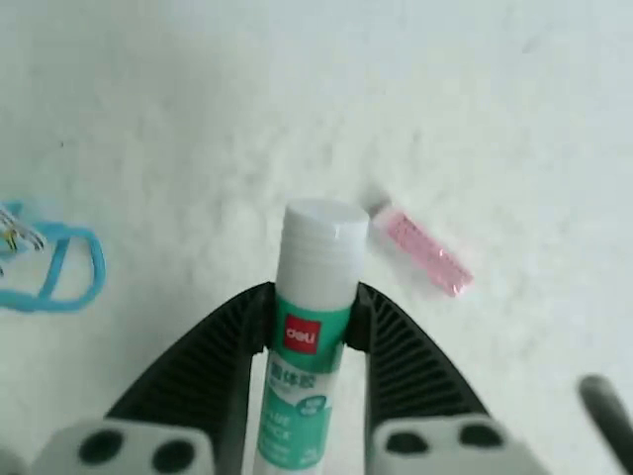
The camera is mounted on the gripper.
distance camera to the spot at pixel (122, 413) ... 8.5 centimeters
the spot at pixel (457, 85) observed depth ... 22.8 centimeters
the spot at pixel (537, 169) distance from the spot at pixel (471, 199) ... 3.6 centimeters
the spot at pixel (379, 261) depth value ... 24.4 centimeters
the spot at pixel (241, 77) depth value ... 23.5 centimeters
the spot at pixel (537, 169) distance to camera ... 23.2 centimeters
